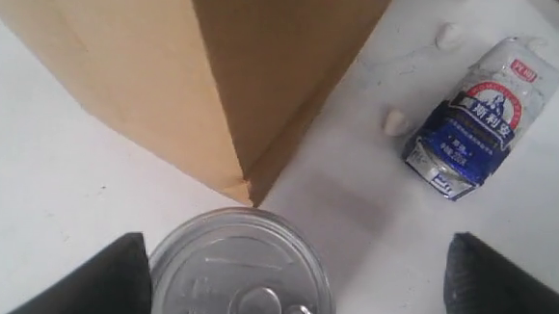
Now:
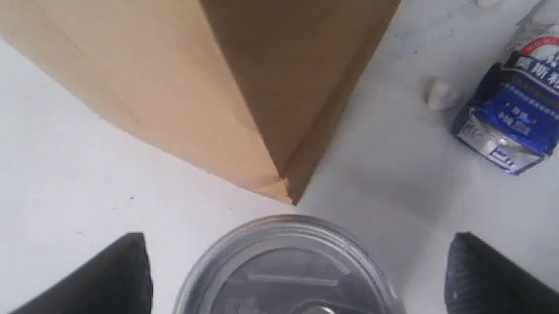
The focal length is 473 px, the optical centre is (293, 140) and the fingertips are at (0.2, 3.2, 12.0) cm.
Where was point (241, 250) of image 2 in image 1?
[200, 236]
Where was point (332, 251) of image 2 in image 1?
[280, 242]
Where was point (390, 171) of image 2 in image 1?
[344, 186]
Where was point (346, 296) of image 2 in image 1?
[287, 281]
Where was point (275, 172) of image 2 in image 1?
[239, 173]
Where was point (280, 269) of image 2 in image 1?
[233, 255]
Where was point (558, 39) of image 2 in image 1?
[499, 86]
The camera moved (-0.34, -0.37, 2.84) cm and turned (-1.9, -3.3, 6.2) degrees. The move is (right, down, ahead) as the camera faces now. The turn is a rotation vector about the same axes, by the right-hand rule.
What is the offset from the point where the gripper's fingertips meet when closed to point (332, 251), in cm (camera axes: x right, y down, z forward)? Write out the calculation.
Match in image 1: (280, 242)
Lens distortion: small
Without the rotation = (280, 242) rotated by (1.9, 3.3, -6.2) degrees = (317, 225)
Shift in y = 225 - 251 = -26 px
Pixels from centre = 225 - 140 = 85 px
Depth = (focal length × move down - pixels from centre × move ahead) / shift = (473 × (-0.37) - 85 × 2.84) / (-26) = (-175.01 - 241.4) / (-26) = -416.41 / (-26) = 16.0 cm
Right of the camera = (x - centre x) × depth / focal length = (332 - 293) × 16.0 / 473 = 1.3 cm
Down from the camera = (y - centre y) × depth / focal length = (251 - 140) × 16.0 / 473 = 3.8 cm
From the fingertips = (right, down, depth) - fingertips = (1.3, 3.8, 16.0) - (0.2, 3.2, 12.0) = (1.1, 0.6, 4.0) cm
Would closing now pinch that exact spot? no
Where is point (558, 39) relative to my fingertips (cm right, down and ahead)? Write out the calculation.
Match in image 1: (499, 86)
Lens distortion: small
Without the rotation = (499, 86) rotated by (1.9, 3.3, -6.2) degrees = (525, 44)
Shift in x = 525 - 558 = -33 px
Pixels from centre = 525 - 293 = 232 px
Depth = (focal length × move right - pixels from centre × move ahead) / shift = (473 × (-0.34) - 232 × 2.84) / (-33) = (-160.82 - 658.88) / (-33) = -819.7 / (-33) = 24.8 cm
Right of the camera ≈ 13.7 cm
Down from the camera ≈ -5.2 cm
From the fingertips = (right, down, depth) - fingertips = (13.7, -5.2, 24.8) - (0.2, 3.2, 12.0) = (13.5, -8.4, 12.8) cm
Would closing now pinch that exact spot? no
